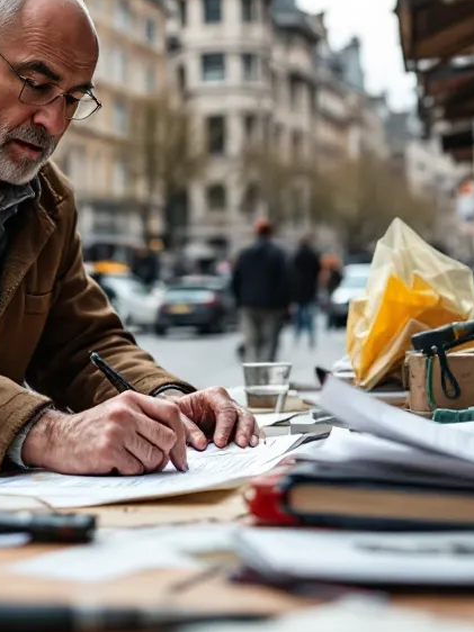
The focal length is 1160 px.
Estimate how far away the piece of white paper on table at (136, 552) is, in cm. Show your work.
Endpoints: (13, 565), (232, 540)
Actual size: about 25.9 cm
Size in pixels = sqrt((232 - 13)^2 + (565 - 540)^2) = 220 px
Depth = focal length * actual size / size in pixels = 1160 * 25.9 / 220 = 136.6 cm
